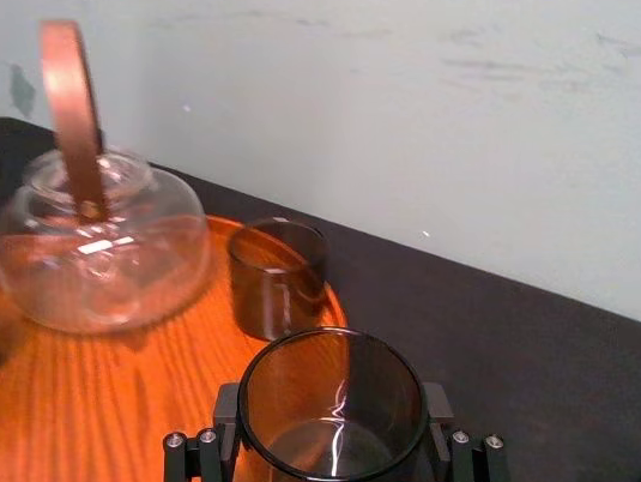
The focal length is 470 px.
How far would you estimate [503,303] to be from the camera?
36.0cm

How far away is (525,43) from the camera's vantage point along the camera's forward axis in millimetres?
329

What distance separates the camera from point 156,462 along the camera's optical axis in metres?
0.231

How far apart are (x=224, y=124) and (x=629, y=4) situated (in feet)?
1.187

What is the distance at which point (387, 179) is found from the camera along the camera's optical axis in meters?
0.427

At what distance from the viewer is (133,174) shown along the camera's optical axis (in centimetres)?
32.0

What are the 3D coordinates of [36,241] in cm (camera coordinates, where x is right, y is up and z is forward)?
(-17.4, 0.0, 28.5)

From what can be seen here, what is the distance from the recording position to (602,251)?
0.354 meters

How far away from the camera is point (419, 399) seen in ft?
0.554

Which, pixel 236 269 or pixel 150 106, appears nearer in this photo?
pixel 236 269

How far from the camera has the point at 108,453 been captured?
0.769 ft

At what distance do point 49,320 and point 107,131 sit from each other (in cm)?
39.5

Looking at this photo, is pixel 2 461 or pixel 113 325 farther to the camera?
pixel 113 325

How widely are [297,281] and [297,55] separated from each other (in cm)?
23.5

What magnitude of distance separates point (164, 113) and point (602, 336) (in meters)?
0.489

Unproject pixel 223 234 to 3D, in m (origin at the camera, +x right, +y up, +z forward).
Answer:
(-0.087, 0.006, 0.423)

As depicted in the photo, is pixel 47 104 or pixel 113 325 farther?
pixel 47 104

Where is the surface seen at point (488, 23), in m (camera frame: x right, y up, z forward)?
(0.118, 0.153, 0.337)

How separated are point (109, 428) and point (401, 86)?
0.321 meters

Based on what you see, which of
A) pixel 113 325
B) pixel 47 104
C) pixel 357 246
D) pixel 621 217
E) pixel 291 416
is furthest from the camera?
pixel 47 104

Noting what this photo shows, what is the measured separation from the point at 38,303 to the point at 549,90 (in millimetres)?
368

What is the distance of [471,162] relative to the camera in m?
0.381

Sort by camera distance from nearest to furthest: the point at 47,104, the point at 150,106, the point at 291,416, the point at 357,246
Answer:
1. the point at 291,416
2. the point at 357,246
3. the point at 150,106
4. the point at 47,104
